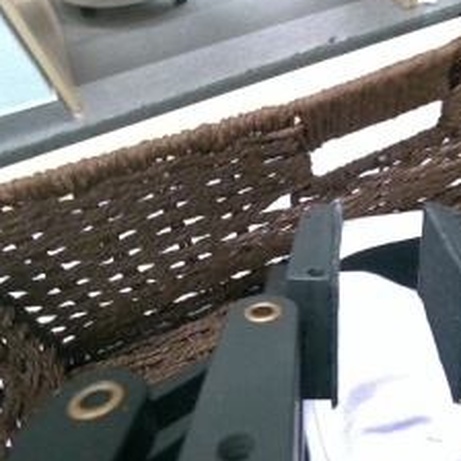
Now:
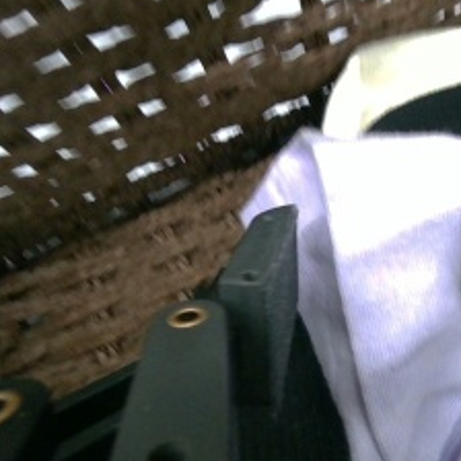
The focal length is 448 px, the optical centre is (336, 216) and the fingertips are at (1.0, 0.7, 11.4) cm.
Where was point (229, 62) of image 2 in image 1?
[250, 232]
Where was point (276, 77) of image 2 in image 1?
[275, 240]
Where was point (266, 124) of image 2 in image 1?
[266, 268]
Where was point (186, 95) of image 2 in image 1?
[224, 249]
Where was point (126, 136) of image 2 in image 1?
[186, 273]
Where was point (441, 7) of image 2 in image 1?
[372, 204]
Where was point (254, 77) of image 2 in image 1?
[262, 240]
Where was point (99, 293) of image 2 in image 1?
[149, 375]
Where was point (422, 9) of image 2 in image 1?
[359, 205]
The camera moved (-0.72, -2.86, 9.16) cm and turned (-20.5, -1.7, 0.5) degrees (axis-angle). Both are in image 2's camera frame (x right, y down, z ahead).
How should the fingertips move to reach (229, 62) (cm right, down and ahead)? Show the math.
In image 1: (250, 232)
Lens distortion: small
Corrected for the turn = (250, 232) rotated by (20.5, 1.7, -0.5) degrees = (259, 68)
Disparity in x = 259 - 229 = 30 px
Pixels from centre = 259 - 336 = -77 px
Depth = (focal length * move right - pixels from centre * move ahead) / disparity = (448 * (-0.72) - (-77) * 9.16) / 30 = (-322.56 - (-705.32)) / 30 = 382.76 / 30 = 12.8 cm
Right of the camera = (x - centre x) * depth / focal length = (229 - 336) * 12.8 / 448 = -3.1 cm
Down from the camera = (y - centre y) * depth / focal length = (62 - 216) * 12.8 / 448 = -4.4 cm
From the fingertips = (right, down, depth) - fingertips = (-3.1, -4.4, 12.8) - (1.0, 0.7, 11.4) = (-4.1, -5.1, 1.4) cm
Is that point where the fingertips would close? no
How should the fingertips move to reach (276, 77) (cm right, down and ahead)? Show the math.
In image 1: (275, 240)
Lens distortion: small
Corrected for the turn = (275, 240) rotated by (20.5, 1.7, -0.5) degrees = (286, 76)
Disparity in x = 286 - 276 = 10 px
Pixels from centre = 286 - 336 = -50 px
Depth = (focal length * move right - pixels from centre * move ahead) / disparity = (448 * (-0.72) - (-50) * 9.16) / 10 = (-322.56 - (-458)) / 10 = 135.44 / 10 = 13.5 cm
Right of the camera = (x - centre x) * depth / focal length = (276 - 336) * 13.5 / 448 = -1.8 cm
Down from the camera = (y - centre y) * depth / focal length = (77 - 216) * 13.5 / 448 = -4.2 cm
From the fingertips = (right, down, depth) - fingertips = (-1.8, -4.2, 13.5) - (1.0, 0.7, 11.4) = (-2.8, -4.9, 2.1) cm
Is that point where the fingertips would close? no
